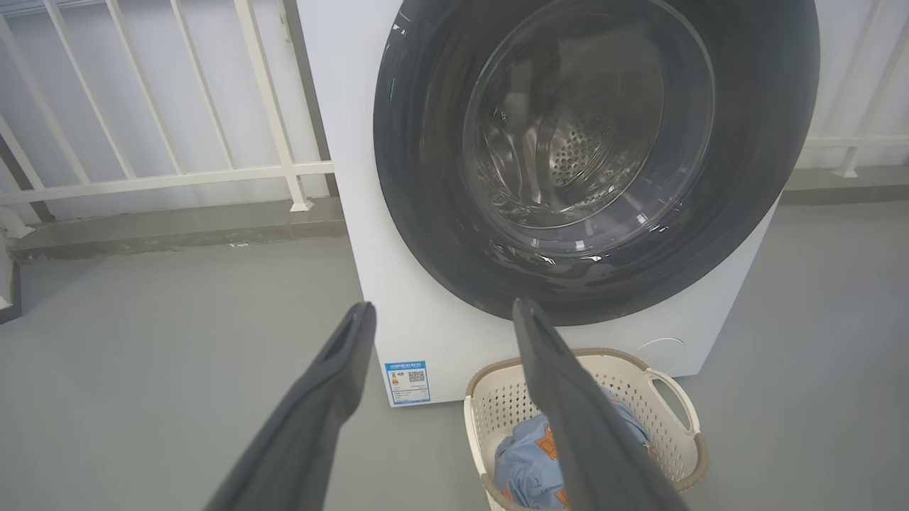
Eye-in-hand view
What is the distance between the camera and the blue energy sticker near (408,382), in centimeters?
The camera is 58.9 cm from the blue energy sticker near (408,382).
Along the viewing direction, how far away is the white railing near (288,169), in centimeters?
Roughly 119.0 cm from the viewpoint.
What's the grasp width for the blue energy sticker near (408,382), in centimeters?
It measures about 6.4 cm.
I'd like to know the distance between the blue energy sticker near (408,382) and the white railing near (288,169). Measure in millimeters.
Looks like 906 mm.
